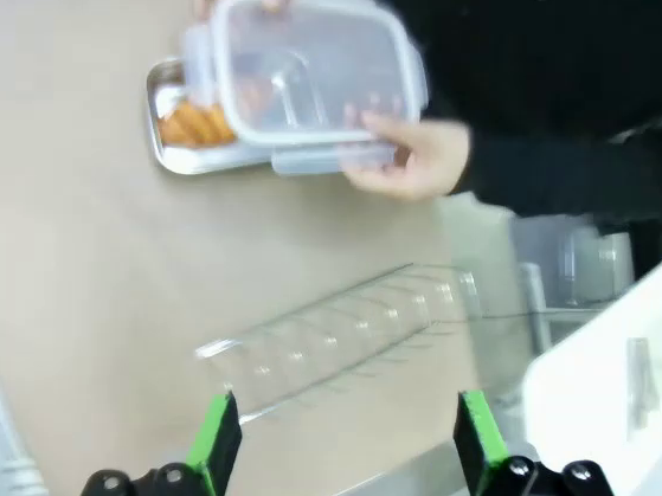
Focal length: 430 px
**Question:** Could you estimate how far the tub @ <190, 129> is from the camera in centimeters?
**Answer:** 42.9cm

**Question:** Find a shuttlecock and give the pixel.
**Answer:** not in view

